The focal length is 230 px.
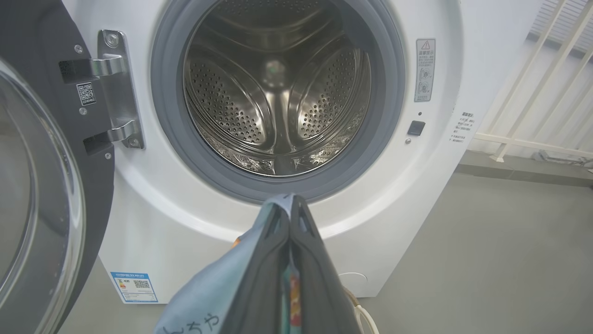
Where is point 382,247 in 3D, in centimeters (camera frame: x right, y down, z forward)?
(17.2, 17.2, 44.6)

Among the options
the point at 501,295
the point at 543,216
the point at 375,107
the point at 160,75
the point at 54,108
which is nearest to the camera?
the point at 54,108

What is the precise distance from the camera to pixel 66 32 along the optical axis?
17.7 centimetres

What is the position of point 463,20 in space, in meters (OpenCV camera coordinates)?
(0.197, -0.164, 0.256)

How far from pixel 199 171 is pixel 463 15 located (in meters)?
0.391

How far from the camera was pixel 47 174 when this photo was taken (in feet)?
0.482

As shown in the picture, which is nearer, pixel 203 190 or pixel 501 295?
pixel 203 190

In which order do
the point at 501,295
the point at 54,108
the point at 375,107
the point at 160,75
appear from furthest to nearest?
the point at 501,295 > the point at 375,107 > the point at 160,75 > the point at 54,108

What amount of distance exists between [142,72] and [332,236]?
0.374 metres

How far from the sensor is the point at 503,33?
0.879 feet

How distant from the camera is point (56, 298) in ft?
0.465

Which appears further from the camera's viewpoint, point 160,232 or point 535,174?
point 535,174

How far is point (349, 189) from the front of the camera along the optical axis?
15.25 inches

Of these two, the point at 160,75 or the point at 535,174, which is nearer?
the point at 160,75

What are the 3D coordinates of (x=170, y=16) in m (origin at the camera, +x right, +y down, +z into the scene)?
(-0.131, -0.151, 0.232)

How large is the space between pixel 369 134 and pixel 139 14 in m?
0.325

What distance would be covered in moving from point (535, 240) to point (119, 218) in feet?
4.509

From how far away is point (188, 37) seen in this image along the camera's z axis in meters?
0.245

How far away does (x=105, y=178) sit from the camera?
0.248 metres

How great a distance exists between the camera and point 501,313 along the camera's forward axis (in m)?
0.570

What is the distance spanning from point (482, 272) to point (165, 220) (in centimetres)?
89.9

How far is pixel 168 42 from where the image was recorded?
244 millimetres

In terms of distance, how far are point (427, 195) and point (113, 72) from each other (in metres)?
0.478
